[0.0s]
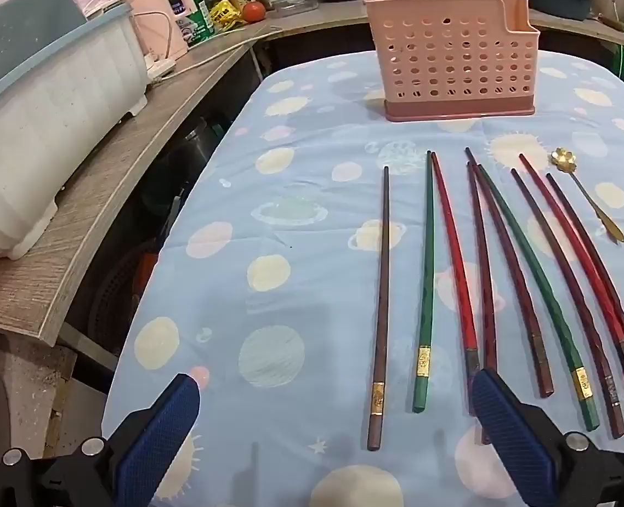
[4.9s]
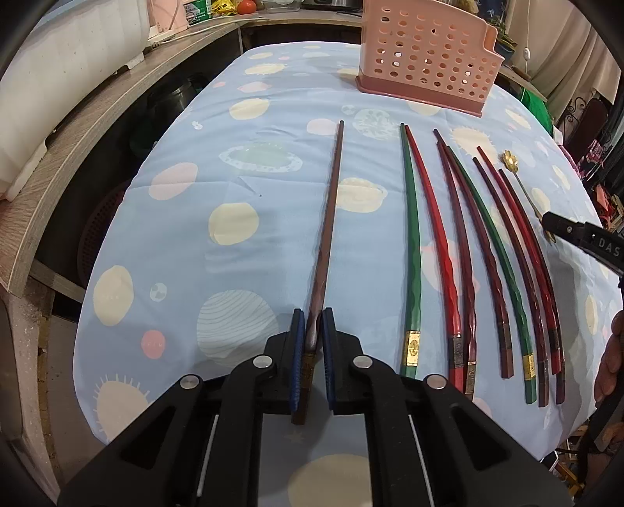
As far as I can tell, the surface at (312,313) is 5.0 in from the camera.
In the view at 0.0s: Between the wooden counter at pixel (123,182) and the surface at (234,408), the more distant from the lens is the wooden counter at pixel (123,182).
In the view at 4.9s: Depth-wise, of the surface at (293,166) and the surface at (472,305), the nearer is the surface at (472,305).
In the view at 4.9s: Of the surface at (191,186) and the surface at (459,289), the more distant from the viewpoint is the surface at (191,186).
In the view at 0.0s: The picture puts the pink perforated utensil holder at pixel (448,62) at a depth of 11.4 in.
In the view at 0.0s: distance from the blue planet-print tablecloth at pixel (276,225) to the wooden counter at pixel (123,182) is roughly 6.8 in
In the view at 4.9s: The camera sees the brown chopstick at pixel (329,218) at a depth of 6.2 in.
